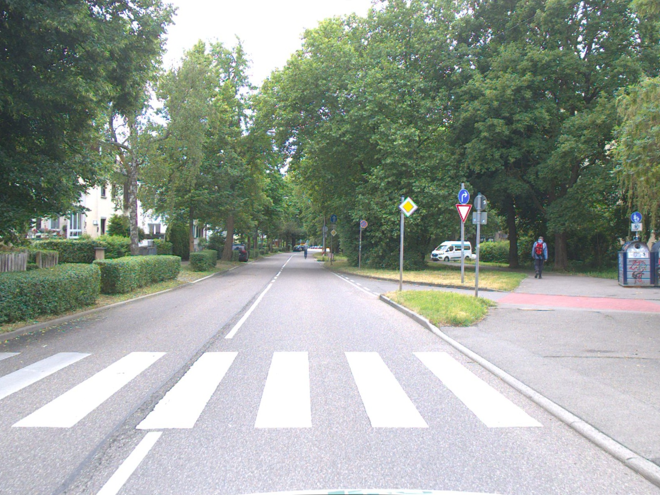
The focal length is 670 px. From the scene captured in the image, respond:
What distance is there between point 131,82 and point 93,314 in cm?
489

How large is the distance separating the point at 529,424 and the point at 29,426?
4336 mm

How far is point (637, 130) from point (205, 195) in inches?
1042

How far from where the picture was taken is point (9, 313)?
1141 cm

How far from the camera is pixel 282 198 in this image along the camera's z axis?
75709mm

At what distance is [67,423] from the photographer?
18.9ft

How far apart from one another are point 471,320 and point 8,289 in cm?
819

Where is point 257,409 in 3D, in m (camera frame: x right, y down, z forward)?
(-0.69, 1.48, 6.40)

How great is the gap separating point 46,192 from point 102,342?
3.88 m

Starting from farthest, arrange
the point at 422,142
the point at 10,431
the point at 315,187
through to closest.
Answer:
the point at 315,187, the point at 422,142, the point at 10,431

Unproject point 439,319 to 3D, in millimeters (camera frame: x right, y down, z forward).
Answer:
(2086, 1311, 12593)

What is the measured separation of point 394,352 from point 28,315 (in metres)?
6.90

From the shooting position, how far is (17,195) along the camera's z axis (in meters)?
12.9

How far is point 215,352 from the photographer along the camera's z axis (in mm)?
9535

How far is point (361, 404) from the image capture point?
6629 millimetres

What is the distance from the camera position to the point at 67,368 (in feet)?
27.0

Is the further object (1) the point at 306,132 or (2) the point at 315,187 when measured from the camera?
(2) the point at 315,187

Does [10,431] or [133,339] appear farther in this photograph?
[133,339]

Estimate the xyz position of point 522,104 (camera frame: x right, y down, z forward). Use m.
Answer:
(10.20, -7.19, 34.92)

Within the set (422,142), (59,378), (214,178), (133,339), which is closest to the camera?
(59,378)

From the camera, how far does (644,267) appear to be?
24719 mm

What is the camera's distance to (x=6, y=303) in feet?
36.3

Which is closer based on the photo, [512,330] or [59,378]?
[59,378]
